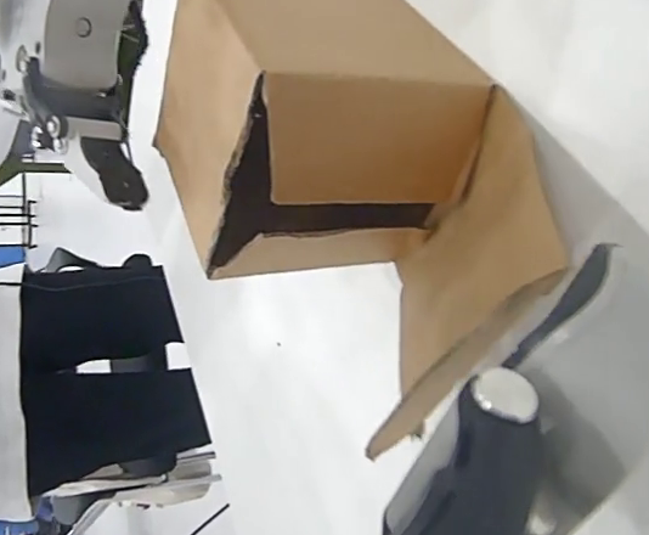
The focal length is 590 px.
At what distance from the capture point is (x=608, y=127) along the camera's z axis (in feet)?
0.511

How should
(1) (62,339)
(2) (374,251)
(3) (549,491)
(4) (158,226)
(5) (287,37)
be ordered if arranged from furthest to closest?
(1) (62,339)
(4) (158,226)
(2) (374,251)
(5) (287,37)
(3) (549,491)

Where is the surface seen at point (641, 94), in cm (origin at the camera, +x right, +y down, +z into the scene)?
(7.5, -4.2, 14.7)

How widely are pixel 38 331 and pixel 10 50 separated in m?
0.683

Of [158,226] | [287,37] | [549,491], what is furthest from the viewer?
[158,226]

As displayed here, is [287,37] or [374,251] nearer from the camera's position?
[287,37]

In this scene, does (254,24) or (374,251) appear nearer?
(254,24)

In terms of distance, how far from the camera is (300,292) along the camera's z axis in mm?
312

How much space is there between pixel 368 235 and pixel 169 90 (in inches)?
3.62

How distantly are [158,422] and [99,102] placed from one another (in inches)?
28.12

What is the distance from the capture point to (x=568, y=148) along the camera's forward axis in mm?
166

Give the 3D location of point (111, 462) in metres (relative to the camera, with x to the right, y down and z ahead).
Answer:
(-0.318, 0.292, 0.848)

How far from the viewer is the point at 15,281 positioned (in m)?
0.837

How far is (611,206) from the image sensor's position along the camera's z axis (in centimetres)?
15.8

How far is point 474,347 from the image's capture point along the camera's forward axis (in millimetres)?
189

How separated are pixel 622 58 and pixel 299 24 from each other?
0.086 m

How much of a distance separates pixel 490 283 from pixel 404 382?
0.185ft

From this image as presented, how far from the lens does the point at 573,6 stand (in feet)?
0.522

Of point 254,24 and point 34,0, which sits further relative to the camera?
point 34,0

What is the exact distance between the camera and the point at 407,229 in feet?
0.682

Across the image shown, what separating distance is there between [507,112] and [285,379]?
209 millimetres

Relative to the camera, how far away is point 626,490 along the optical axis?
0.534ft

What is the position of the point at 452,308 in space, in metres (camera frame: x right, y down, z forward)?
(0.039, 0.012, 0.195)
